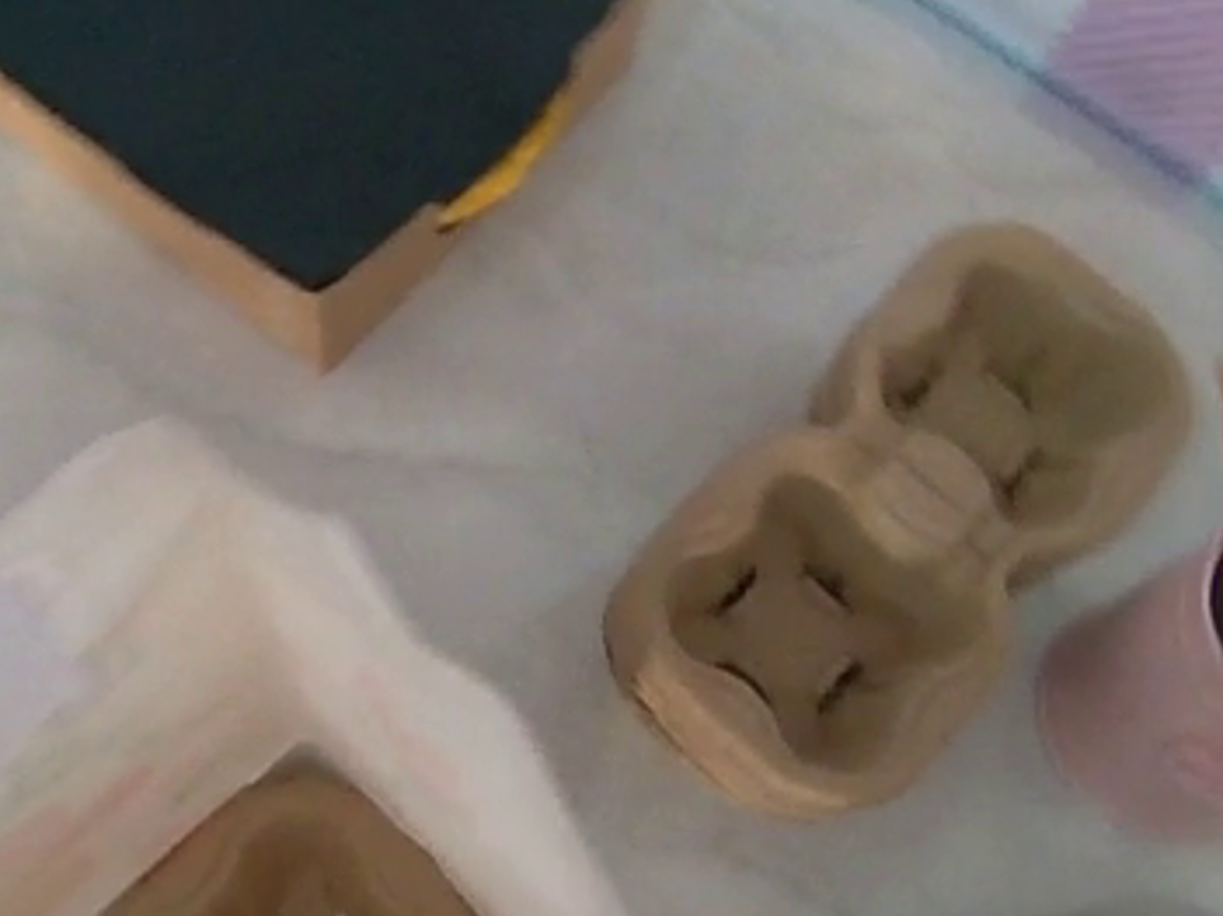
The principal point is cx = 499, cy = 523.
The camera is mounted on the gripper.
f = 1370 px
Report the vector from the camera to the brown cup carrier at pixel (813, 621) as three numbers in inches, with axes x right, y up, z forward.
(4.1, -1.3, 17.8)

